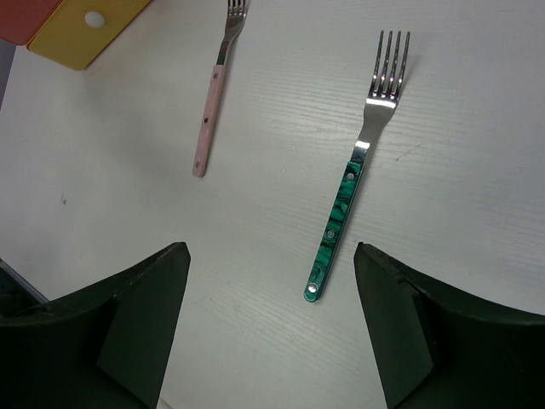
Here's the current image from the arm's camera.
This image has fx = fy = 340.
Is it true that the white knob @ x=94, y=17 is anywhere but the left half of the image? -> no
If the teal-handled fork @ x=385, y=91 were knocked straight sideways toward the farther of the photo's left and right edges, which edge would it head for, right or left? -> left
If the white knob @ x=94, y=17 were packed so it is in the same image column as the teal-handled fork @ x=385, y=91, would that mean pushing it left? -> no
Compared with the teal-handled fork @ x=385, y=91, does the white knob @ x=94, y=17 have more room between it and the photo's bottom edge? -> yes
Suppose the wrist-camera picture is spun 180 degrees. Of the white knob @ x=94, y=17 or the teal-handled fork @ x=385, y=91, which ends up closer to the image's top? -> the teal-handled fork
